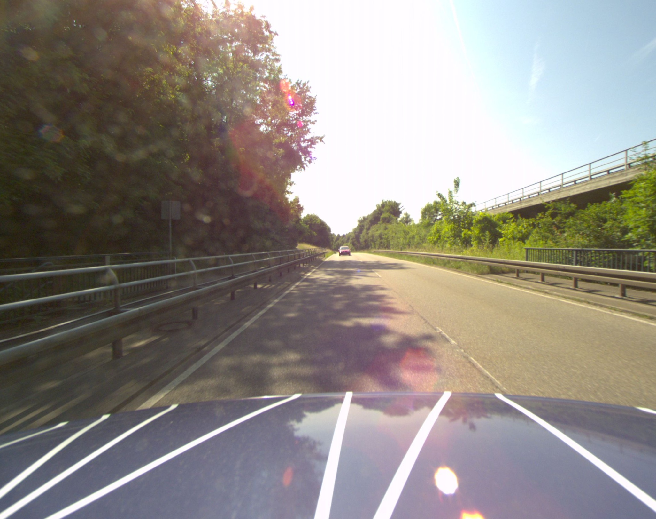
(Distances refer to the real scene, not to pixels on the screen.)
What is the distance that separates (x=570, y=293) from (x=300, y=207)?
46416 millimetres

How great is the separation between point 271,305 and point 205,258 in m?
11.4

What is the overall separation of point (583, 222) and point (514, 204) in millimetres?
18397

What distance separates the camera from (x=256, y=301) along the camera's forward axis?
28.3 ft

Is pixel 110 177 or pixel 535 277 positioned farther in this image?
pixel 110 177

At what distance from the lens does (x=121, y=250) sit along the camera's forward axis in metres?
14.5

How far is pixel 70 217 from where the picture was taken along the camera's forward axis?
32.5 feet

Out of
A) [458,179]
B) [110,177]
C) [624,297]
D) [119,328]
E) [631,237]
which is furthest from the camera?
[458,179]

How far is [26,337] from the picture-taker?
5.56m

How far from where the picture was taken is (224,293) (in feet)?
22.2

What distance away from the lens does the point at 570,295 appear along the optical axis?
704cm

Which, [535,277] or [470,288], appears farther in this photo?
[535,277]

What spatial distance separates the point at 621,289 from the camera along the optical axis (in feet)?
19.9

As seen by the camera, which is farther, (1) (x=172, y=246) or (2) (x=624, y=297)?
(1) (x=172, y=246)

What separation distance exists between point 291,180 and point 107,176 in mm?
28743

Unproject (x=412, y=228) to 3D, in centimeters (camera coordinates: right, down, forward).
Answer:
(1200, -434, 3981)

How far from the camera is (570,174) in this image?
18060 millimetres

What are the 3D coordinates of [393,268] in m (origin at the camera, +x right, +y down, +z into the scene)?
(3.90, 0.55, 16.89)

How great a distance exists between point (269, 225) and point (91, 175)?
39.5ft

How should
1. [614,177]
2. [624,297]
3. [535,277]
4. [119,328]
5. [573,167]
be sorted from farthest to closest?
[573,167], [614,177], [535,277], [624,297], [119,328]

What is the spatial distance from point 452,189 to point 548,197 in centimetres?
767

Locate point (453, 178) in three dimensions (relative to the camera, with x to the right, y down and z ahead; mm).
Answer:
(11437, -7287, 25168)

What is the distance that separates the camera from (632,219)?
7316 mm
